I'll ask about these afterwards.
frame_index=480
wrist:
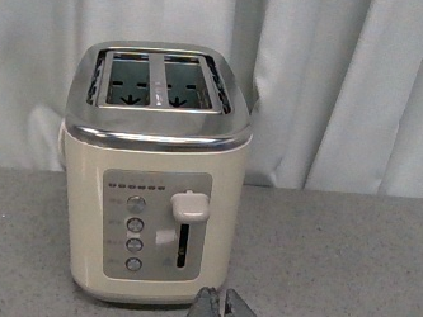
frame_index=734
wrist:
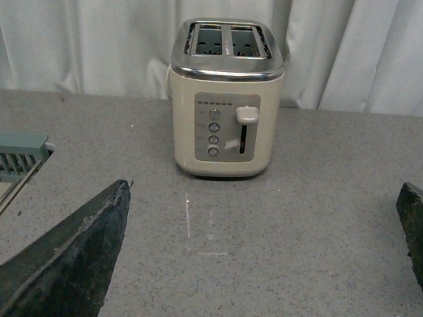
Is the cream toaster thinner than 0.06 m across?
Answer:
No
